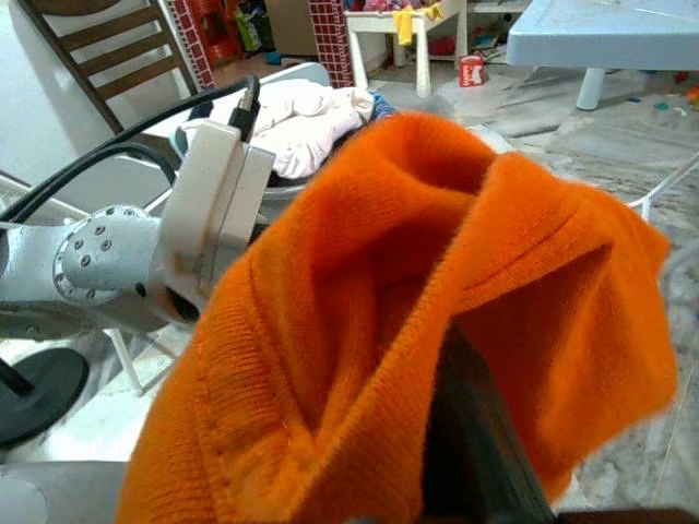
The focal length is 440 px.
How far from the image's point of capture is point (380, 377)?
2.32 inches

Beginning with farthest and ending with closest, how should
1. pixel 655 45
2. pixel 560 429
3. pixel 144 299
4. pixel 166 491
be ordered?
pixel 655 45 → pixel 144 299 → pixel 560 429 → pixel 166 491

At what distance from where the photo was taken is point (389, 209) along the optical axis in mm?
73

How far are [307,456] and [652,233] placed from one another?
113 millimetres

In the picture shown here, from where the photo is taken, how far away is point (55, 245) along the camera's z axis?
22.7 centimetres

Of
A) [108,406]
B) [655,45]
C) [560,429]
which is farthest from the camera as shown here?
[108,406]

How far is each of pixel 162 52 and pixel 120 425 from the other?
1.156 m

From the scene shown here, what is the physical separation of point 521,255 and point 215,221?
126 mm

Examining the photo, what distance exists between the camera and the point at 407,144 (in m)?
0.085

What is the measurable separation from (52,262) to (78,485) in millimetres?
167

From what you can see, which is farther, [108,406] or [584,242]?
[108,406]

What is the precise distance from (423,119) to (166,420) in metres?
0.070

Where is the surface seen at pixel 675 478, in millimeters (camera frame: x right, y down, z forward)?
(592, 401, 809)

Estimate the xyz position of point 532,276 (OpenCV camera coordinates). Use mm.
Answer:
(30, 3, 73)

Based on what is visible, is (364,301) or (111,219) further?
(111,219)

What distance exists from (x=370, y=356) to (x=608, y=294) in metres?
0.055

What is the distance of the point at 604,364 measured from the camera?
0.095 metres

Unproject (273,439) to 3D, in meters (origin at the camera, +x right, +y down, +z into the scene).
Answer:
(-0.011, 0.027, 0.066)

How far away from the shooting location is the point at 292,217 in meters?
0.073

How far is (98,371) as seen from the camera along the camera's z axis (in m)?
1.144

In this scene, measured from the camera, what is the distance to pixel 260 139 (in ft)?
2.349

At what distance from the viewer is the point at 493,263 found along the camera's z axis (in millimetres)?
69

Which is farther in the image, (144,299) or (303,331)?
(144,299)
